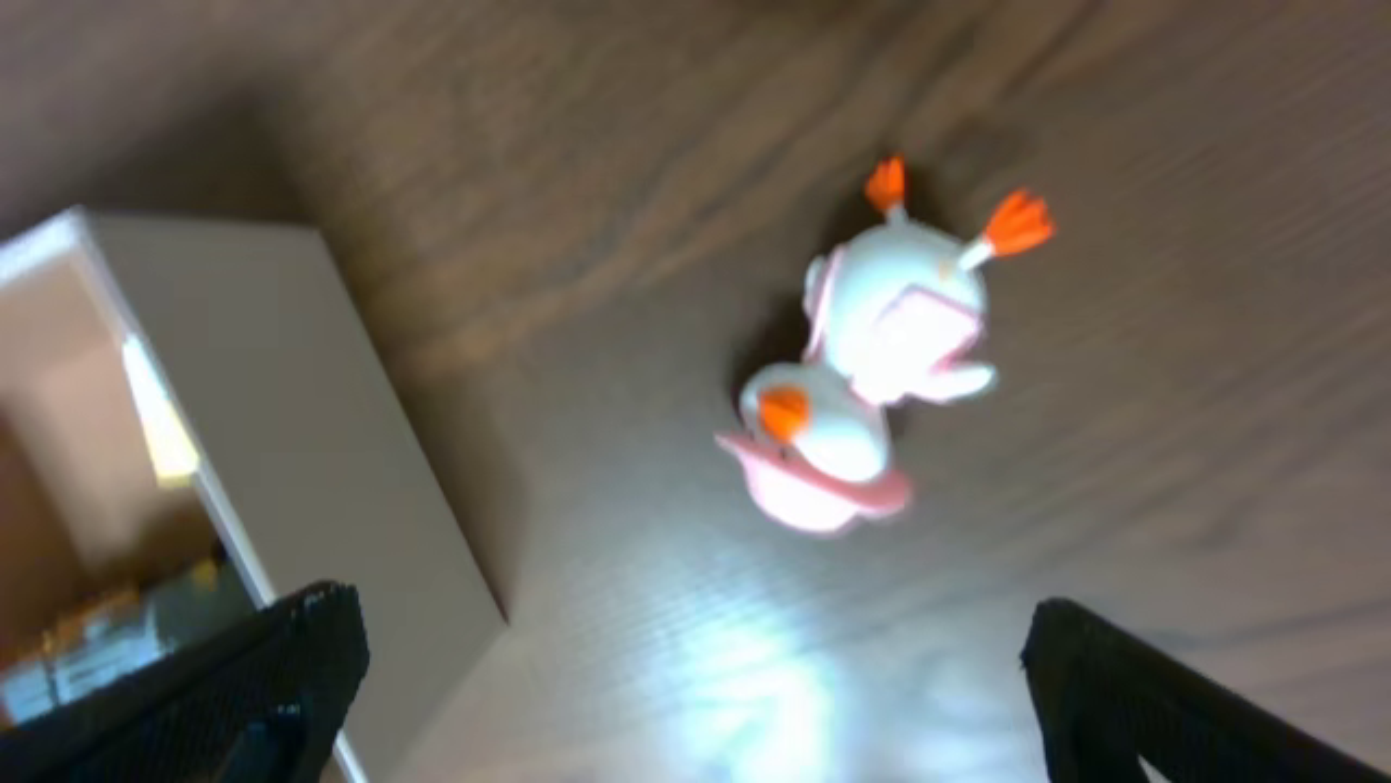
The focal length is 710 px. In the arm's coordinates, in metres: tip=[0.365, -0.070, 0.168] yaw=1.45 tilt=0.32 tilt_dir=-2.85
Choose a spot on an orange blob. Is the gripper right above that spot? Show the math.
Orange blob: at (785, 405)
Where the gripper would land: (745, 443)
Gap right in the picture ≈ 0.013 m
Gap up in the picture ≈ 0.013 m
Picture right, in the arm's axes = (cos(yaw), sin(yaw)) = (cos(1.45), sin(1.45)) = (0.121, 0.993)
Picture up, in the arm's axes = (-sin(yaw), cos(yaw)) = (-0.993, 0.121)
Move = gap right × picture right + gap up × picture up = 0.013 × (0.121, 0.993) + 0.013 × (-0.993, 0.121) = (-0.011, 0.014) m
Goal = tip + move = (0.365, -0.070) + (-0.011, 0.014) = (0.354, -0.056) m
Length of the move = √((-0.011)² + 0.014²) = 0.018 m
Lined up (within 0.02 m)? 0.018 < 0.02, so yes
